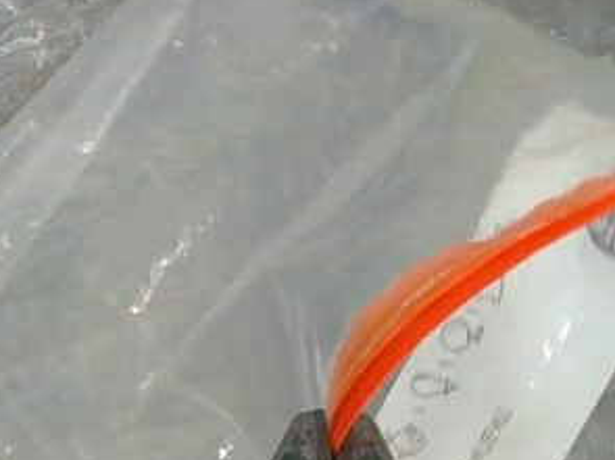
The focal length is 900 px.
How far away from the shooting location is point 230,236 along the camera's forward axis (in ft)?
1.118

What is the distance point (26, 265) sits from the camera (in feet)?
1.075

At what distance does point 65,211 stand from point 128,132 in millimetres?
38

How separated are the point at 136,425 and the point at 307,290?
0.079 metres

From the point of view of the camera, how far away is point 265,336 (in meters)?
0.332

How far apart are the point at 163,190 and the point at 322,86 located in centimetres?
7.6

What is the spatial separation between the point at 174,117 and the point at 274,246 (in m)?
0.062

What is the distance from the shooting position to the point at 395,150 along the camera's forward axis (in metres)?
0.359

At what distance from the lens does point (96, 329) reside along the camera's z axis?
325 millimetres

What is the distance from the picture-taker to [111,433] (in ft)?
1.034

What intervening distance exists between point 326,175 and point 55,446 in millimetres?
142

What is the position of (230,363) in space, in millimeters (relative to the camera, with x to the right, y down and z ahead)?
(-28, 49, 327)

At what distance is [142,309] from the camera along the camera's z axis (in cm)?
32.9

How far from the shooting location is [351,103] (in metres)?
0.363

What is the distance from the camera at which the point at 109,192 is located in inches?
13.36

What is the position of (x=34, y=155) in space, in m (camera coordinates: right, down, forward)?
(-0.100, -0.027, 0.339)

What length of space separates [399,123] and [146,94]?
0.098m

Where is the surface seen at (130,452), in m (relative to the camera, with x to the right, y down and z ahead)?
(-0.062, 0.079, 0.314)
